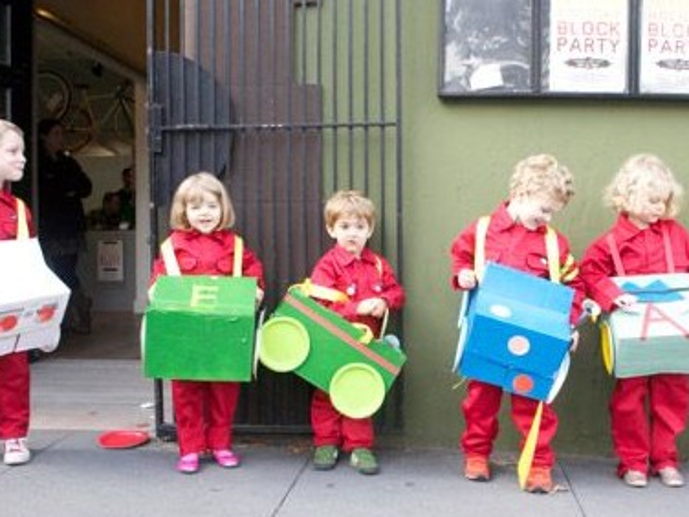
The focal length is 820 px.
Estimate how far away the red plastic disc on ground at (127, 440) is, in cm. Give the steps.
Endpoints: (97, 439), (150, 439)
Physical size ~ 27.9 cm
Apparent size = 150 - 97 = 53 px
Distance from the camera = focal length * physical size / apparent size = 820 * 27.9 / 53 = 431.7 cm
